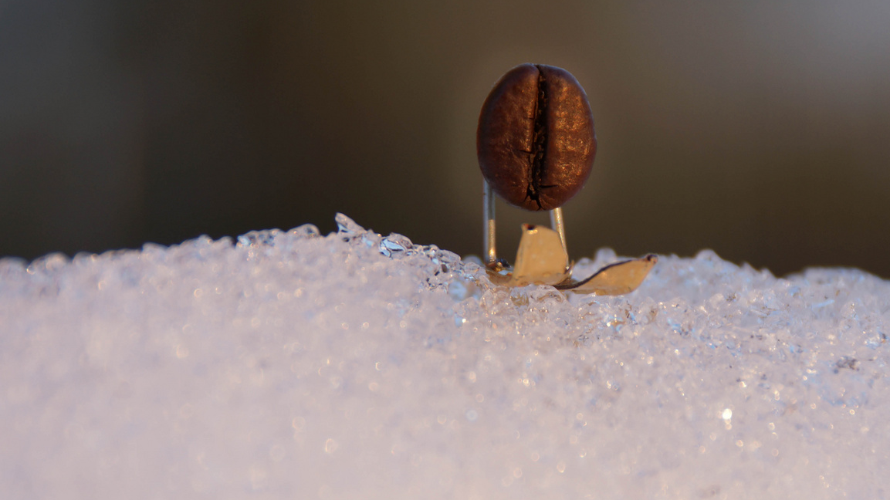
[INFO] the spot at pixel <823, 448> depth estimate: 0.054 m
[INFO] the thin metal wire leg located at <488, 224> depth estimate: 0.067 m
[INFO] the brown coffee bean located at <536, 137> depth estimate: 0.064 m
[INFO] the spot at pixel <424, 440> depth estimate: 0.047 m
